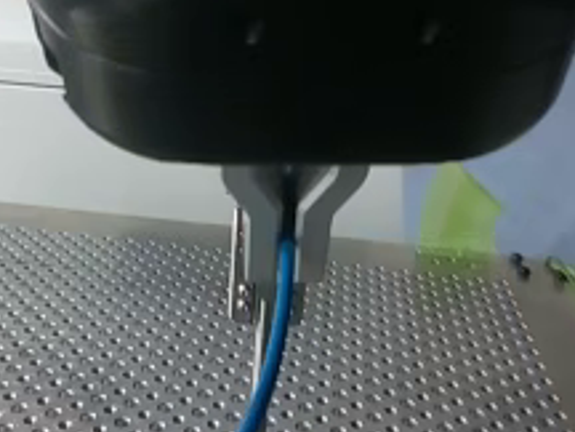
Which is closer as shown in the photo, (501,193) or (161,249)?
(161,249)

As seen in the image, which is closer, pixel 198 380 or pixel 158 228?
pixel 198 380

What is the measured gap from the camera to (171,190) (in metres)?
1.214

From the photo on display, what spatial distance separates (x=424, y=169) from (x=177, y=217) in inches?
15.74

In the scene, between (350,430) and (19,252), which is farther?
(19,252)

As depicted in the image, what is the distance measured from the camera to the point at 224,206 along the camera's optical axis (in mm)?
1214

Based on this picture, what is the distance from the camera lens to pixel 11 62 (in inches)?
48.75

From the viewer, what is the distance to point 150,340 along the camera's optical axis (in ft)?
1.757

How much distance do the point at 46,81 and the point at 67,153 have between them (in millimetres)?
111

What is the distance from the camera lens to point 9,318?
547 mm

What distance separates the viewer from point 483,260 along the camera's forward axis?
73.1 cm

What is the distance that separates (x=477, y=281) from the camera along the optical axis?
0.682 meters

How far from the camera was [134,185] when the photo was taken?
121.7 cm

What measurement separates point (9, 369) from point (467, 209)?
0.448 meters

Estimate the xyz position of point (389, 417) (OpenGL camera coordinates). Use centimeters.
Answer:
(6.0, -11.7, -47.6)

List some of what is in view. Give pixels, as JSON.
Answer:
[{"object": "blue cable", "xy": [275, 332]}]

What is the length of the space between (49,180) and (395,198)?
524 millimetres

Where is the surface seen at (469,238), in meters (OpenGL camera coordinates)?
(0.168, -0.021, -0.765)
